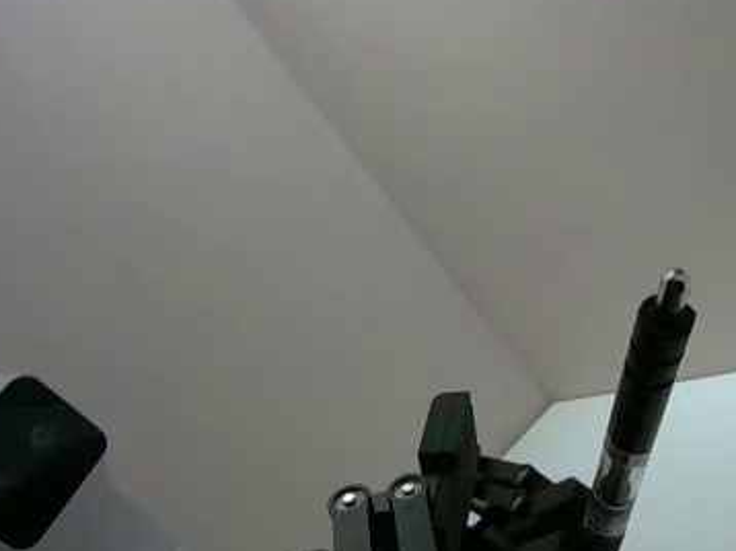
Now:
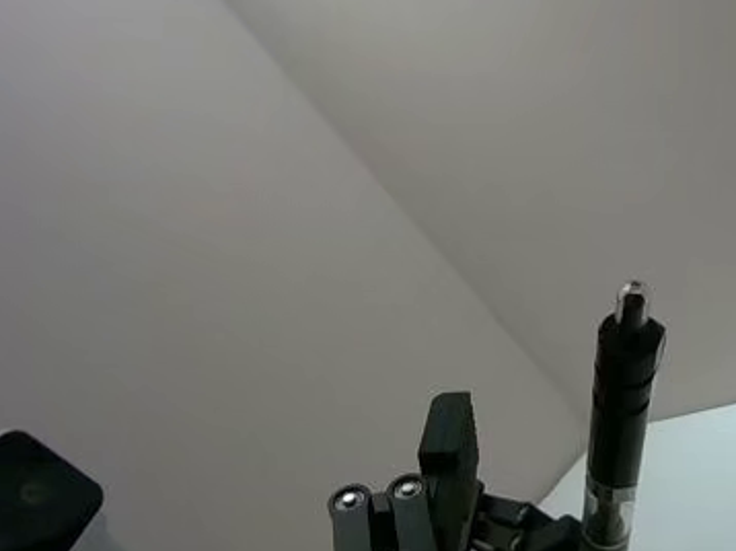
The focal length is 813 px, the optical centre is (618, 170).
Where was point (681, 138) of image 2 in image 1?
[662, 121]
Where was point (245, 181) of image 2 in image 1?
[219, 137]
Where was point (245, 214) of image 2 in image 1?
[218, 170]
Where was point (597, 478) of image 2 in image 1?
[616, 442]
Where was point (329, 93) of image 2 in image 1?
[307, 52]
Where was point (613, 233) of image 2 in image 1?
[587, 208]
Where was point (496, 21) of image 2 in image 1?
out of view
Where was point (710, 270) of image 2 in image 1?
[680, 249]
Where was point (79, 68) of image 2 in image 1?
[52, 12]
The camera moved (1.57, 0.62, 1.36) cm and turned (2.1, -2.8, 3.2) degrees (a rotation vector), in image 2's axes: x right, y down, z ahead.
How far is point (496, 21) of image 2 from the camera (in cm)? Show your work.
Same point in image 1: out of view, so can't triangulate
Estimated depth ≈ 69.6 cm
